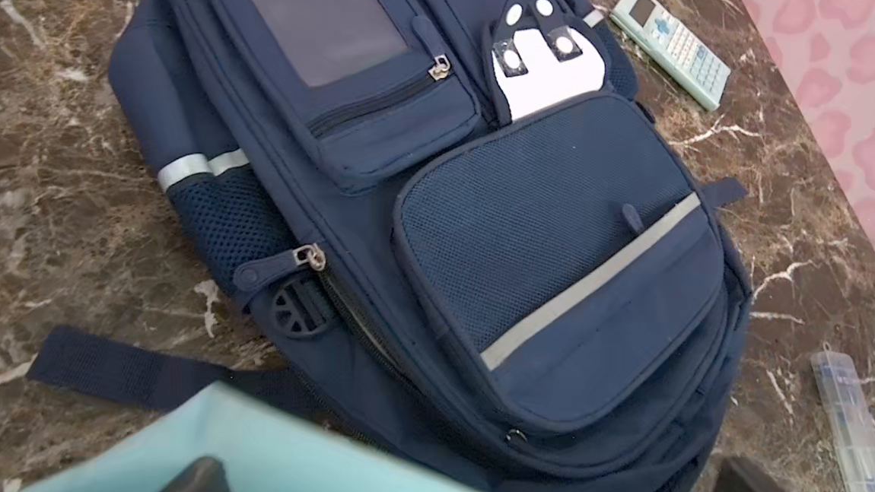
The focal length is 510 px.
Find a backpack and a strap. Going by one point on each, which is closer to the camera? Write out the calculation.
Backpack: pixel (427, 186), depth ≈ 28.0 cm
Strap: pixel (87, 363), depth ≈ 25.3 cm
Comparison: 25.3 < 28.0
Answer: strap
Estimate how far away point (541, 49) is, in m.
0.38
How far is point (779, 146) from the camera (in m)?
0.65
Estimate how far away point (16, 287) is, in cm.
25.5
